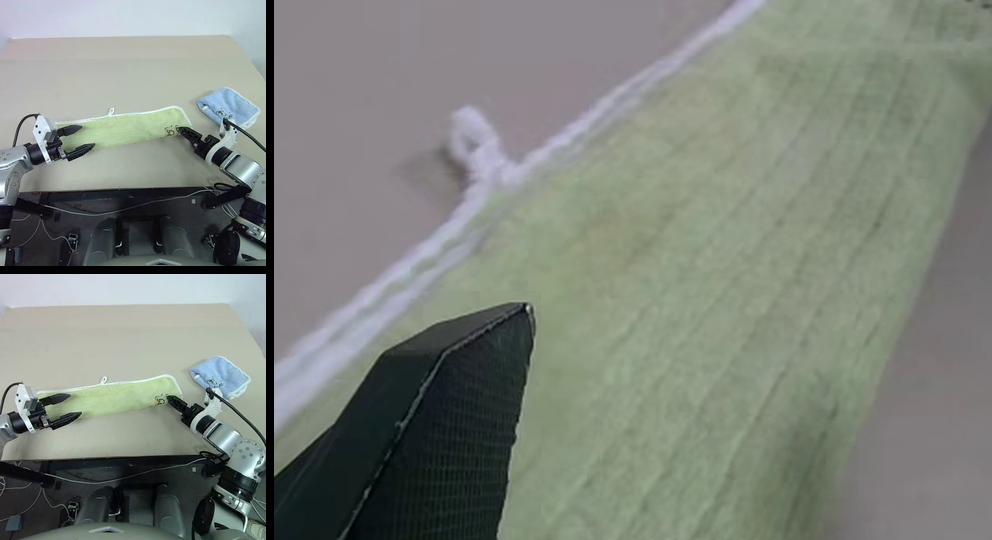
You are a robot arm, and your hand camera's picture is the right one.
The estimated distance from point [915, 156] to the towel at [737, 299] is 0.09 m.
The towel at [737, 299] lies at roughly 0.18 m from the camera.
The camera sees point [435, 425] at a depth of 0.07 m.
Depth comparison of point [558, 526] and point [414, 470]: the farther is point [558, 526].
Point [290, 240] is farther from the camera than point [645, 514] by 0.06 m.
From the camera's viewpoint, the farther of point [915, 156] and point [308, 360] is point [915, 156].
